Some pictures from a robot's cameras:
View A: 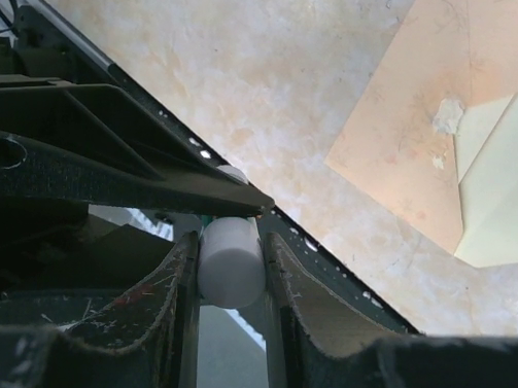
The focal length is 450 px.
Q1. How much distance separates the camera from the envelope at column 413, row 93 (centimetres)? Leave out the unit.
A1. 29.2

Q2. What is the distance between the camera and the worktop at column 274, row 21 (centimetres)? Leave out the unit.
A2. 33.2

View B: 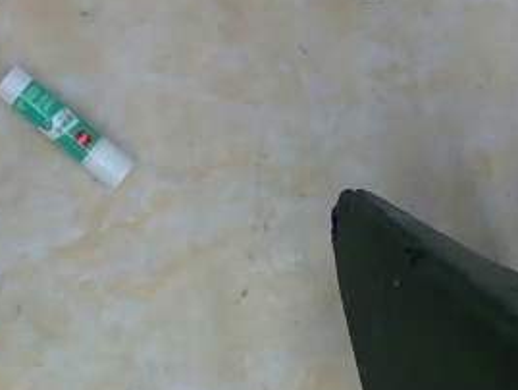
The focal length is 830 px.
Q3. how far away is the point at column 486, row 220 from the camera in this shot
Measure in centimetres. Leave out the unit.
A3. 52.1

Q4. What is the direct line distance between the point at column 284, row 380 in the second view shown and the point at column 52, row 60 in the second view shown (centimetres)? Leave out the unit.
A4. 21.4

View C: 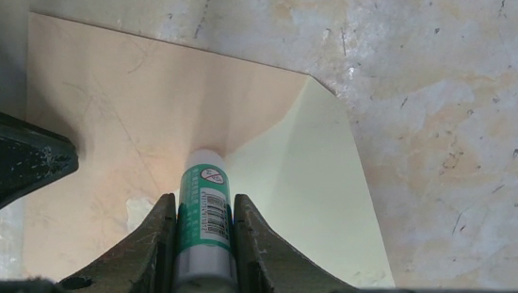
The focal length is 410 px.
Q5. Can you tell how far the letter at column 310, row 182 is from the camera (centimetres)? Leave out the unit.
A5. 18.4

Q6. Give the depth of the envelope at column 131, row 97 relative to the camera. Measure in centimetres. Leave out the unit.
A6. 16.4

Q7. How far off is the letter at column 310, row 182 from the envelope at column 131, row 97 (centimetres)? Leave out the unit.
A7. 8.6

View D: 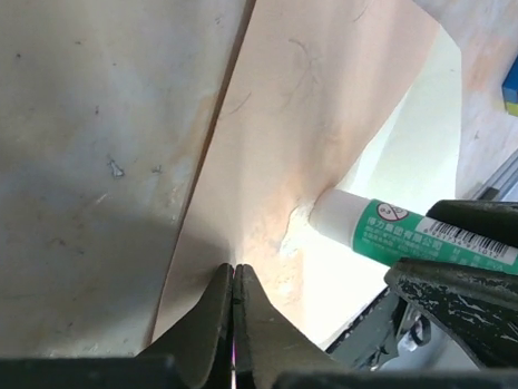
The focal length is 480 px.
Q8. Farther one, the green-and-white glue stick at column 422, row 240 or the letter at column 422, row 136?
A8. letter

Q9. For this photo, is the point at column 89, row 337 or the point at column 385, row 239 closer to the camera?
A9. point at column 89, row 337

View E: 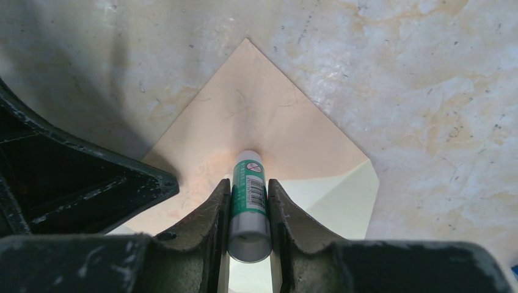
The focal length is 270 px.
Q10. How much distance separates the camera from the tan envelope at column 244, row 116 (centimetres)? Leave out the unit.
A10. 16.6

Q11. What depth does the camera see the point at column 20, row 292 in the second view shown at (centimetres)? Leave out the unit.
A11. 42.8

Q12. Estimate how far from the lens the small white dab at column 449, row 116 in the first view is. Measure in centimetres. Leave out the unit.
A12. 28.4

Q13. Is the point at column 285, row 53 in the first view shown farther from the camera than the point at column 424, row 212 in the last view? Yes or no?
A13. yes

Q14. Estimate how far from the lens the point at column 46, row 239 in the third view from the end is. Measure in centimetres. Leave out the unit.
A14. 19.3

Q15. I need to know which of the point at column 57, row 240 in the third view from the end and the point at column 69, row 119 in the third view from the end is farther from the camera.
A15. point at column 57, row 240 in the third view from the end

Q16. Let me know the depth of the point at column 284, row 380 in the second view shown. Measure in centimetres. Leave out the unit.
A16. 47.2

